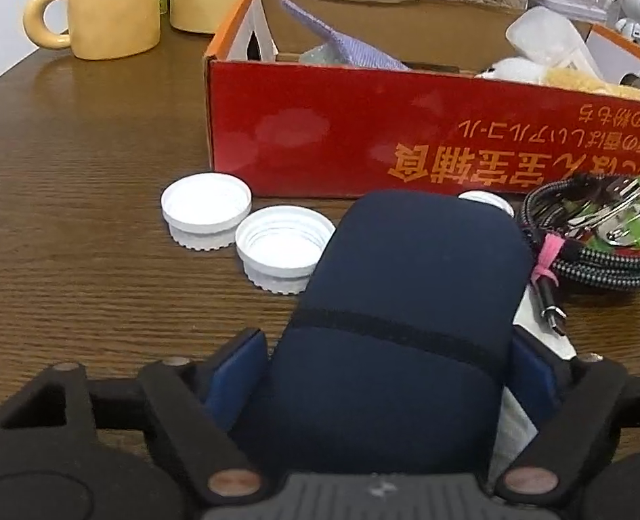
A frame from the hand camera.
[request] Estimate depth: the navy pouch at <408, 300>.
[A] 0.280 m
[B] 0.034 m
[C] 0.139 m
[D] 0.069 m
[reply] [C] 0.139 m
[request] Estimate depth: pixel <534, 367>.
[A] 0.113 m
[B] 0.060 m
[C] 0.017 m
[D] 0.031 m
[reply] [A] 0.113 m
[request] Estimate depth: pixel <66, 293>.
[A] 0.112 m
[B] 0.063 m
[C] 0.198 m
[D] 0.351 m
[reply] [C] 0.198 m
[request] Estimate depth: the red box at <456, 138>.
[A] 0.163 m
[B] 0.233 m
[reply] [B] 0.233 m
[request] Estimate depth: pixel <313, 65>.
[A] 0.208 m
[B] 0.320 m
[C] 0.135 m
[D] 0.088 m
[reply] [A] 0.208 m
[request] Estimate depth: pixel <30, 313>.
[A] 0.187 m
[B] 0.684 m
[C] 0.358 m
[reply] [A] 0.187 m
